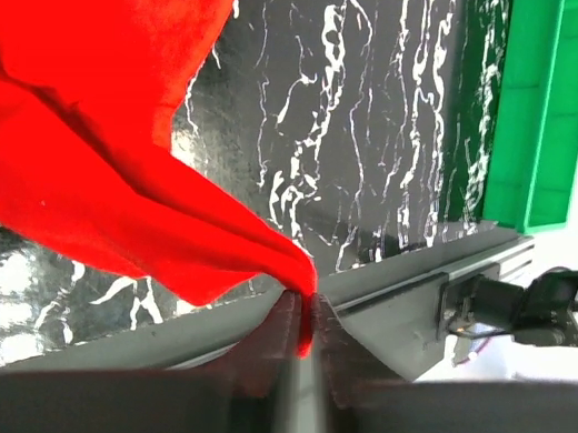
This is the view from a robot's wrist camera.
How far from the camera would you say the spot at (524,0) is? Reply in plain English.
The camera depth at the spot at (524,0) is 21.1 inches.
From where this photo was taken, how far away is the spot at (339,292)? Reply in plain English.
Seen from the camera, the spot at (339,292) lies at a depth of 14.7 inches.
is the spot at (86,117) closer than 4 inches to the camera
No.
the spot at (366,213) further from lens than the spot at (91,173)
Yes.
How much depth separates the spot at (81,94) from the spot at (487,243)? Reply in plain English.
The spot at (487,243) is farther from the camera than the spot at (81,94) by 17.2 inches.
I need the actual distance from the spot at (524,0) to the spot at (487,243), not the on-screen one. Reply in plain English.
The spot at (524,0) and the spot at (487,243) are 12.8 inches apart.
